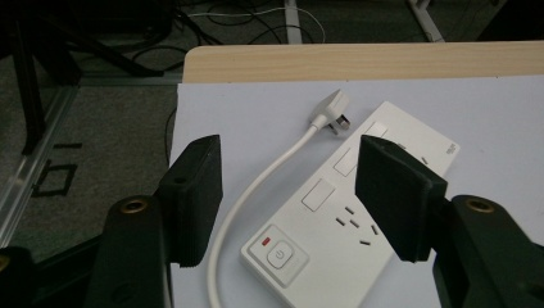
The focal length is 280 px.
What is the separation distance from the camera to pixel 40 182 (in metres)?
0.928

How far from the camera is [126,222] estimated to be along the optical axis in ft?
0.214

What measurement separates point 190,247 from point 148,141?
1.050m

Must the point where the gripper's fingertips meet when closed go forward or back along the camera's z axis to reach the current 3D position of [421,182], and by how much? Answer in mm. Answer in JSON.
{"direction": "back", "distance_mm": 35}

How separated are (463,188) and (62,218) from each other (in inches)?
41.38

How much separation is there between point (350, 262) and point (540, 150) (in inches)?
10.21

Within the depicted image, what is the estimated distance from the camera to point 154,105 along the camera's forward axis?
1115 mm

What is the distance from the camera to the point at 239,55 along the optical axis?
0.381m

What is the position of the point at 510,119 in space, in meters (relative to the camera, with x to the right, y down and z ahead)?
(0.271, -0.039, 0.315)

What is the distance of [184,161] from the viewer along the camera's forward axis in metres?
0.089

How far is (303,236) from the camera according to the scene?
0.209 m

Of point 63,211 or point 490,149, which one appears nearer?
point 490,149

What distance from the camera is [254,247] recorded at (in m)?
0.202

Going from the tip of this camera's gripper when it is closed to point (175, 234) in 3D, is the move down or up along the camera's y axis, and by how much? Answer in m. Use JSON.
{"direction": "down", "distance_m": 0.020}

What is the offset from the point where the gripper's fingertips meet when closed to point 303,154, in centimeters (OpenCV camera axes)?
(2.1, -0.1, 16.6)

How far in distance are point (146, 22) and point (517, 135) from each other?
54.67 inches

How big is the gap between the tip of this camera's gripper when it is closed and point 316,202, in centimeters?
12.1

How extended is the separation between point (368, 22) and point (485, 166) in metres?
1.364

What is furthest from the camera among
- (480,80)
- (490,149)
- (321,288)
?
(480,80)

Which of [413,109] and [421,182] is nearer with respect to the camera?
[421,182]

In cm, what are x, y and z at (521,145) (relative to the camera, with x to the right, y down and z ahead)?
(26.7, -0.9, 29.6)

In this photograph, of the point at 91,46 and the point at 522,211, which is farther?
the point at 91,46

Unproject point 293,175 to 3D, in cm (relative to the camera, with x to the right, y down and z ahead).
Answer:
(2.0, 2.0, 26.5)

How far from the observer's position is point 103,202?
2.958ft

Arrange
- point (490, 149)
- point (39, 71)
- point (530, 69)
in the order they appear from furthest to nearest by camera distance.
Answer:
point (39, 71) > point (530, 69) > point (490, 149)

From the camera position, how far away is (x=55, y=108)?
1.096 meters

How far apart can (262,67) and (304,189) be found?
20.5 centimetres
